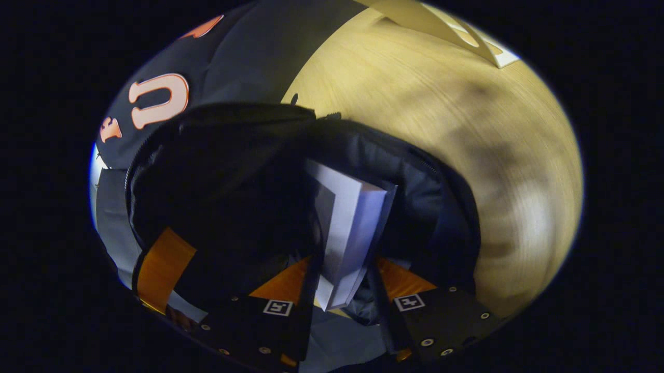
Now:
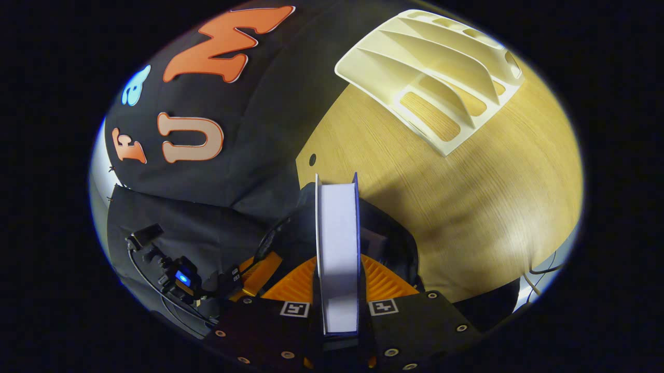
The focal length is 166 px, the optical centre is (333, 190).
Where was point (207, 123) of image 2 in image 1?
[171, 77]
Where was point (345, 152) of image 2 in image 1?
[333, 79]
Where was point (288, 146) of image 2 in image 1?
[266, 89]
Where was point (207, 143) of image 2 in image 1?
[172, 98]
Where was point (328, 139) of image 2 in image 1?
[313, 74]
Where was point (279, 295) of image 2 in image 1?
on the gripper
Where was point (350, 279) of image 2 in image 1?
on the gripper
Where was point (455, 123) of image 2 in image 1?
out of view
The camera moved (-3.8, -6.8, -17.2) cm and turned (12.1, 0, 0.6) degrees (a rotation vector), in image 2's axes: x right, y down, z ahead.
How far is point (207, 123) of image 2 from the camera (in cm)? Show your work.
In image 1: (171, 77)
Lens distortion: too large to triangulate
Estimated depth ~ 40.4 cm
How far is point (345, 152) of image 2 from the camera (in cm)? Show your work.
In image 1: (333, 79)
Lens distortion: too large to triangulate
Estimated depth ~ 49.6 cm
